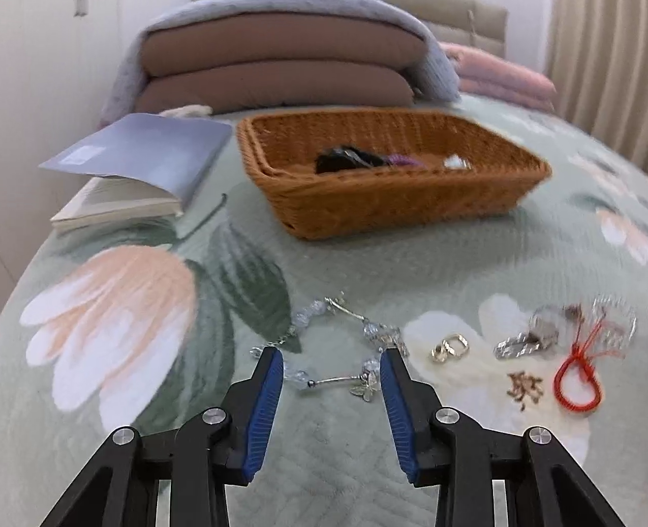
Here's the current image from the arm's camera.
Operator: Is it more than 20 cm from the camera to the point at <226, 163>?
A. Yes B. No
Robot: A
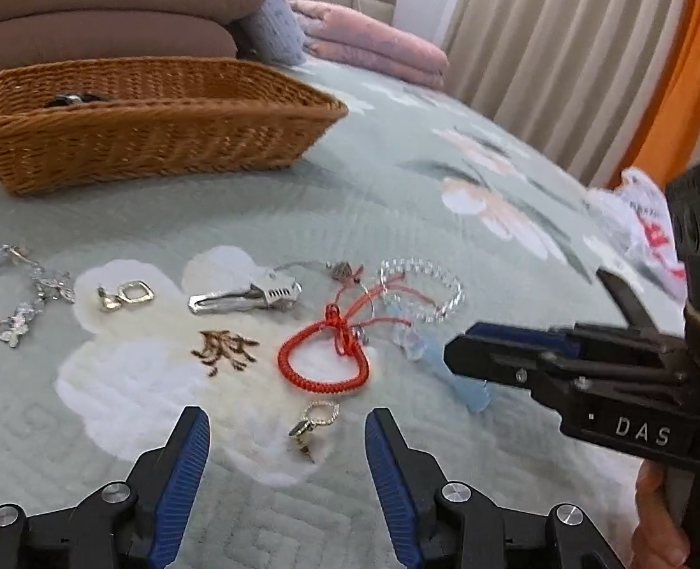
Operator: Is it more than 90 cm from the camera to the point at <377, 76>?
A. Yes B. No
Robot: A
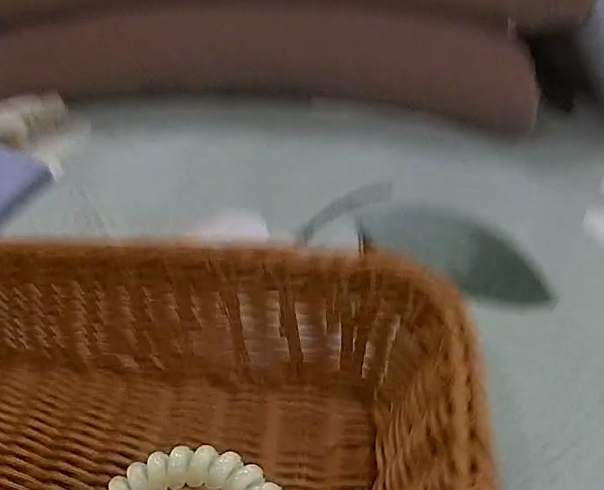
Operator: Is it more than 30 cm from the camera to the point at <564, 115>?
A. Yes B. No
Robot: A
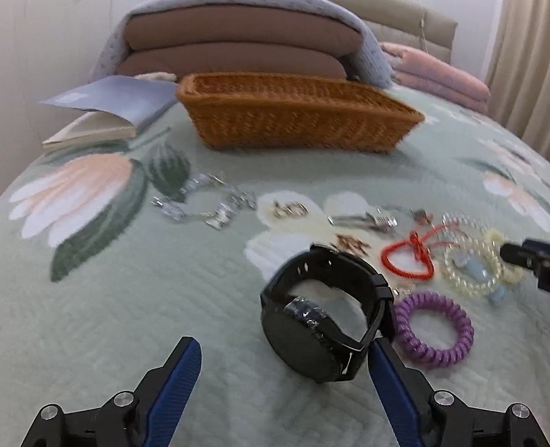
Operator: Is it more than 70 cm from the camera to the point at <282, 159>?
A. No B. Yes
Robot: A
